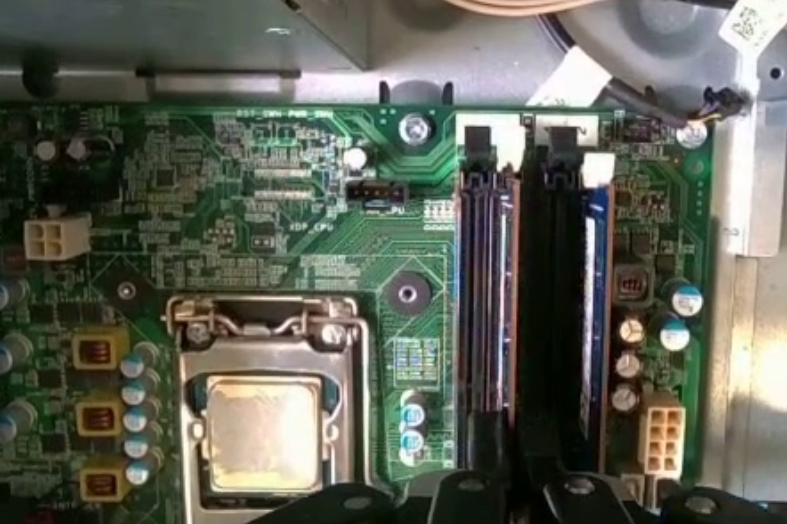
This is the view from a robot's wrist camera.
Input: How wide must the gripper open to fit around the processor socket located at 262,417? Tell me briefly.
Output: About 3 centimetres across.
Input: What is the distance between the processor socket located at 262,417 and the motherboard located at 171,319, measured point to point? Tell me briefly.
Output: Just about 4 centimetres.
